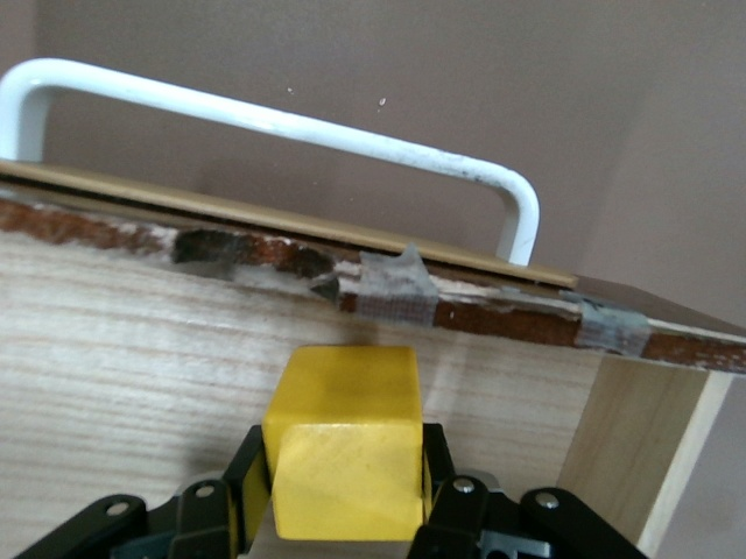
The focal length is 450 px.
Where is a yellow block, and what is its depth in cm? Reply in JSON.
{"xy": [345, 447], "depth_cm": 13.9}
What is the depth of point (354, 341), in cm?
18.1
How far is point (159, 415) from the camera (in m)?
0.18
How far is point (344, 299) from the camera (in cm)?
10.8
